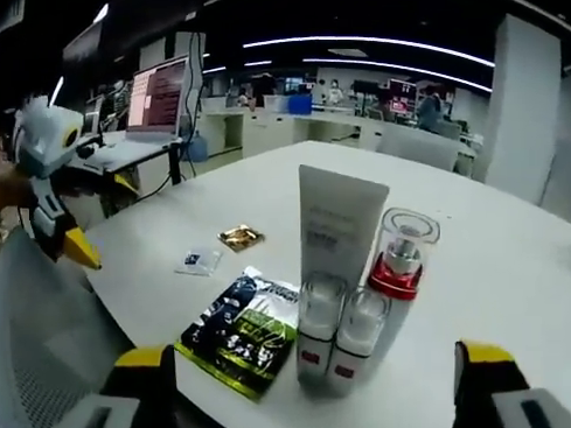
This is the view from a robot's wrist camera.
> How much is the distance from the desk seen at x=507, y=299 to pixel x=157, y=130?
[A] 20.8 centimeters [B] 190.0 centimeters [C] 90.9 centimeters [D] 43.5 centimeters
[C]
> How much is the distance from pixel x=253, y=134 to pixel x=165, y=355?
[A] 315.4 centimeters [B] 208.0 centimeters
[A]
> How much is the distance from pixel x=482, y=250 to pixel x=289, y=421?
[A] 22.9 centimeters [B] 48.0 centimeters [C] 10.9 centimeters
[B]
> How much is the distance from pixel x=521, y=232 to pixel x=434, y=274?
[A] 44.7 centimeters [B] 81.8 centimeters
[A]
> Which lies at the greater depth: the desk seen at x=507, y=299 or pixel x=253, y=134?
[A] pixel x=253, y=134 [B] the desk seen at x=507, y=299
[A]
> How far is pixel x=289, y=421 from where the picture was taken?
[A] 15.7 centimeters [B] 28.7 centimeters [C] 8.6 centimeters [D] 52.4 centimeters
[A]
